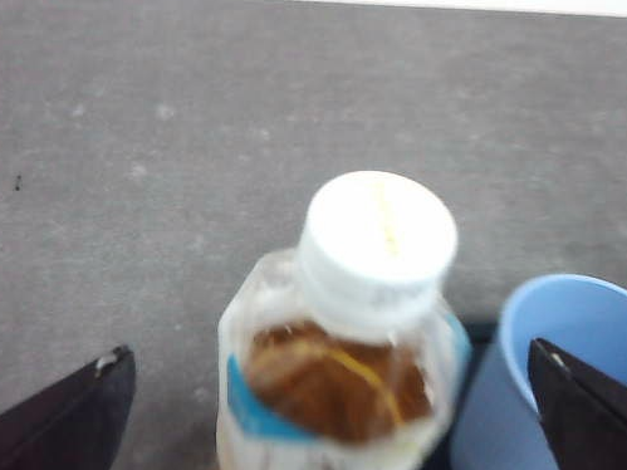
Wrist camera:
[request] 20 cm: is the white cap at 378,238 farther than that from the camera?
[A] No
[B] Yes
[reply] [A] No
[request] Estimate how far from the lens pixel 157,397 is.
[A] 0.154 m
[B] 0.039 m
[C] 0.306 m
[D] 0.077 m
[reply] [C] 0.306 m
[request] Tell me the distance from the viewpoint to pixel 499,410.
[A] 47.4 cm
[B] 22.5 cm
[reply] [B] 22.5 cm
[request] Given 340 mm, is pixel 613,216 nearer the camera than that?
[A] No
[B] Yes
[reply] [A] No
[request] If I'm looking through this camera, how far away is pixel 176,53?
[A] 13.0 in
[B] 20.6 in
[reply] [B] 20.6 in
